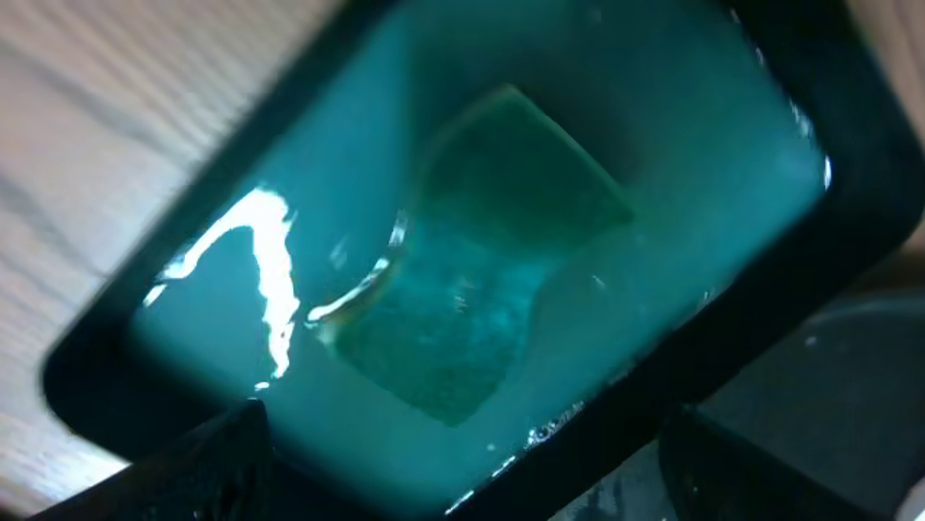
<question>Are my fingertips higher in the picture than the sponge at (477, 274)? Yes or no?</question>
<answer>no</answer>
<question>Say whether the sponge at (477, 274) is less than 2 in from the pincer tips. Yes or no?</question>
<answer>no</answer>
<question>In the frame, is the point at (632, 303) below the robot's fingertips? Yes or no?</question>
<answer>no</answer>
